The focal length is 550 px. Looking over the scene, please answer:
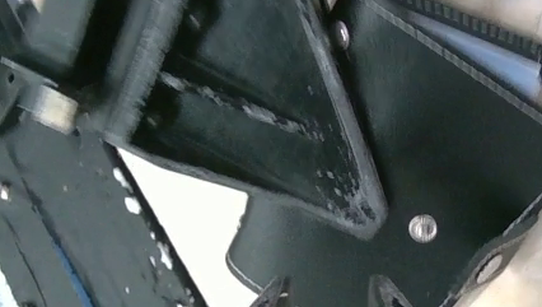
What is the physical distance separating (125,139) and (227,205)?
4.18 inches

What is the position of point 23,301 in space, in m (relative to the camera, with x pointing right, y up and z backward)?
(-0.140, -0.085, -0.327)

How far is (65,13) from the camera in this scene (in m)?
0.130

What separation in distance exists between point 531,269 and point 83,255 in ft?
0.747

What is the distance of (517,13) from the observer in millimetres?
175

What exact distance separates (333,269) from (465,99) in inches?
2.68

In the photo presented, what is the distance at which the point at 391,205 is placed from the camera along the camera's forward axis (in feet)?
0.545

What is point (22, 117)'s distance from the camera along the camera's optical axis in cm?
33.7

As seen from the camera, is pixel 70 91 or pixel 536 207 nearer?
pixel 70 91

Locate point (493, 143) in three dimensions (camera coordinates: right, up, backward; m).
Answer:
(0.064, 0.003, -0.152)

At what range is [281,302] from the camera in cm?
11.9

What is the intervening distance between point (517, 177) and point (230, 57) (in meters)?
0.087

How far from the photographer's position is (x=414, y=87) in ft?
0.498

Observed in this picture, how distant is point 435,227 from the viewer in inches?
6.43

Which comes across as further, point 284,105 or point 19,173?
point 19,173

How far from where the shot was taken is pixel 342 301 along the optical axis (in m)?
0.179

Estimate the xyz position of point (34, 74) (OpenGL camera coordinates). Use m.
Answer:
(-0.050, 0.017, -0.129)

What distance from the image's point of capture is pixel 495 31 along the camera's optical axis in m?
0.158

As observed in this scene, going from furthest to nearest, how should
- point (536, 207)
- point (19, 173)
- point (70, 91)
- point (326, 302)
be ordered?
1. point (19, 173)
2. point (326, 302)
3. point (536, 207)
4. point (70, 91)

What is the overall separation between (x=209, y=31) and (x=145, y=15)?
1.7 cm

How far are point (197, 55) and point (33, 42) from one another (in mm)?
37

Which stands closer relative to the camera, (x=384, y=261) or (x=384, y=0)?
(x=384, y=0)

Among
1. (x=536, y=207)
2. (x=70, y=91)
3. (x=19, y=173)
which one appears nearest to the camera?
(x=70, y=91)
